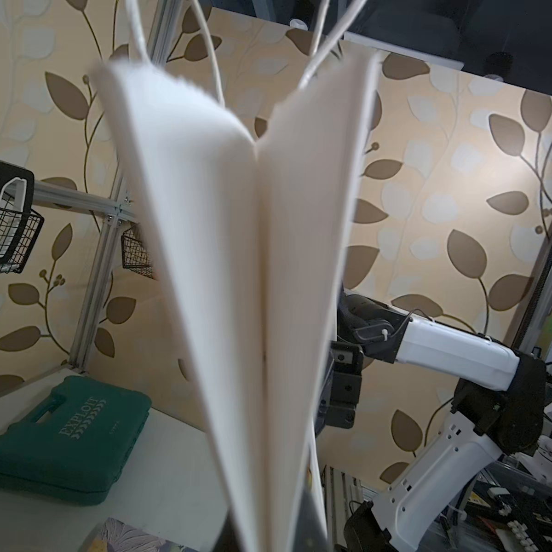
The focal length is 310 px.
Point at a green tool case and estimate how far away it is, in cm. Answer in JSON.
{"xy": [60, 457], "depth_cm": 48.6}
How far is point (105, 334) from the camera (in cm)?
86.4
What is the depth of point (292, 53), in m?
0.736
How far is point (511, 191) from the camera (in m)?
0.684
